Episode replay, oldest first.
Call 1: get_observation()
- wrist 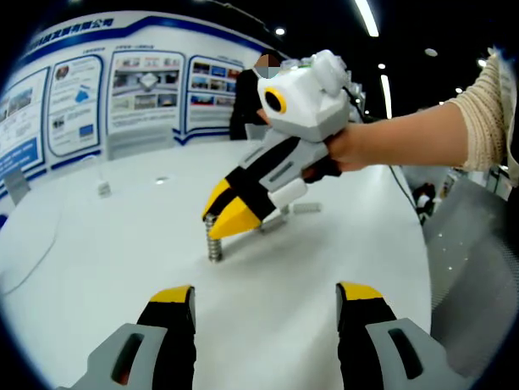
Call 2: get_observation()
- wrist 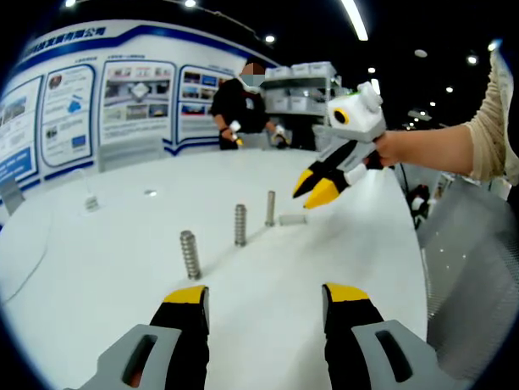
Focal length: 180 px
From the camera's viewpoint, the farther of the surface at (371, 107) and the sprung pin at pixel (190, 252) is the surface at (371, 107).
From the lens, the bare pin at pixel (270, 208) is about 28 cm away.
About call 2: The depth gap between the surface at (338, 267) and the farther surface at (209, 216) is 12 cm.
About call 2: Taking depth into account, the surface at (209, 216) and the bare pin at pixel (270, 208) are 11 cm apart.
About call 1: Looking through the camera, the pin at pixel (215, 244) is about 18 cm away.
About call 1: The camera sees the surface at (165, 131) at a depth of 93 cm.
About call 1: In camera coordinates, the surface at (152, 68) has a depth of 140 cm.
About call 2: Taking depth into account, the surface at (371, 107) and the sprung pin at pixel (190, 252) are 28 cm apart.
